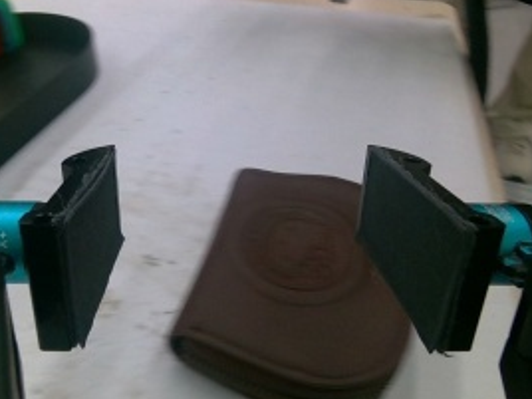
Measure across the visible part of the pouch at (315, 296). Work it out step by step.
True span ≈ 8.0 cm
Edges: (209, 251), (408, 335)
Span in pixels = sqrt((408 - 209)^2 + (335 - 251)^2) = 216 px
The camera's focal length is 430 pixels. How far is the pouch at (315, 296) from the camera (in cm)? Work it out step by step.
Depth = focal length * true span / span in pixels = 430 * 8.0 / 216 = 15.9 cm
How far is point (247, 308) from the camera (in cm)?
16.0
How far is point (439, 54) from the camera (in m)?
0.38
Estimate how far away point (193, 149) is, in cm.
28.2
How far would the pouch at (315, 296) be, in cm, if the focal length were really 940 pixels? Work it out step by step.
Depth = focal length * true span / span in pixels = 940 * 8.0 / 216 = 34.8 cm
